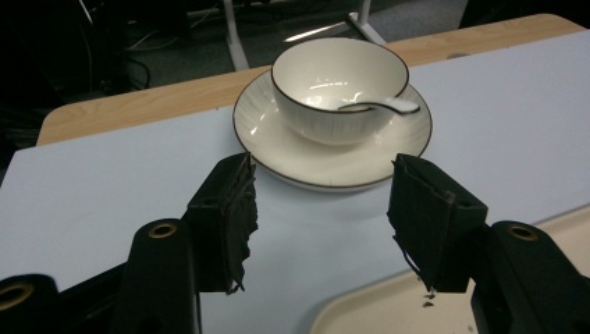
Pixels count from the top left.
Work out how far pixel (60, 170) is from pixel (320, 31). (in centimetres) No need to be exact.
171 cm
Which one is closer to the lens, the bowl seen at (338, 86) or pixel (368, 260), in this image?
pixel (368, 260)
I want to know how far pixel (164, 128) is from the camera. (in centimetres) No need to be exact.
31 cm
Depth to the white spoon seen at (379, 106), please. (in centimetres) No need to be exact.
22 cm
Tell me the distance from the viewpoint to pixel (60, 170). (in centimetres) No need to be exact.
28 cm
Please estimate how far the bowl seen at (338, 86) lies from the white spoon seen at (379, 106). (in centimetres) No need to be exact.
9 cm
